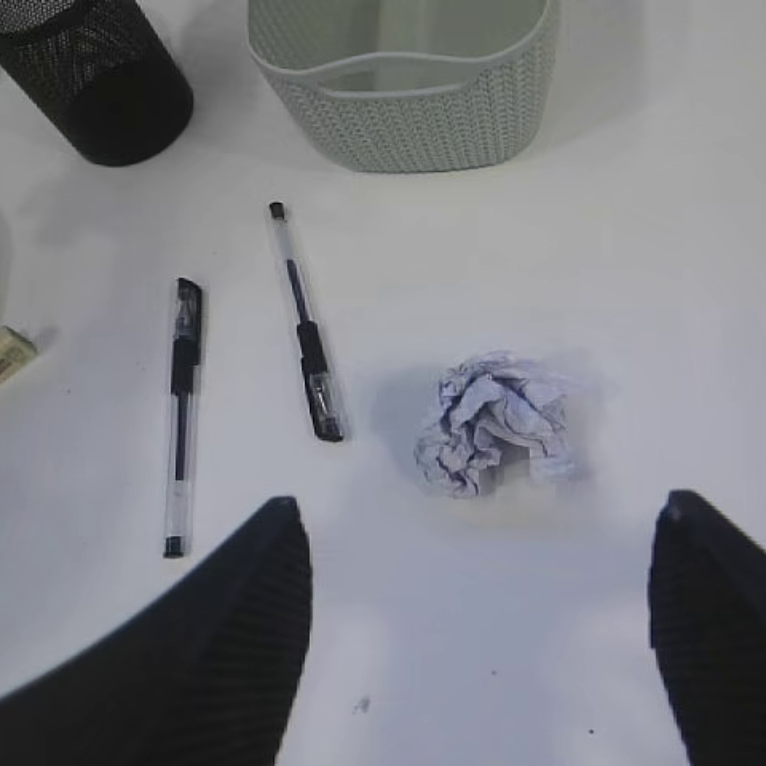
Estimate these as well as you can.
**Question:** In the left-right direction, how far is the eraser located at x=5, y=351 from the fingers?
(A) 23.9 centimetres to the right
(B) 23.9 centimetres to the left
**Answer:** B

**Question:** In the left-right direction, how far is the pen holder located at x=90, y=59 from the fingers?
(A) 19.5 centimetres to the right
(B) 19.5 centimetres to the left
**Answer:** B

**Question:** In the left-right direction, how far is the basket located at x=399, y=86 from the fingers?
(A) 2.9 centimetres to the right
(B) 2.9 centimetres to the left
**Answer:** B

**Question:** Guess how far the basket located at x=399, y=86 is from the lens.
(A) 23.4 centimetres
(B) 36.5 centimetres
**Answer:** B

**Question:** I need the approach-axis distance from the fingertips to the pen holder located at x=90, y=59.
(A) 21.3 centimetres
(B) 34.7 centimetres
**Answer:** B

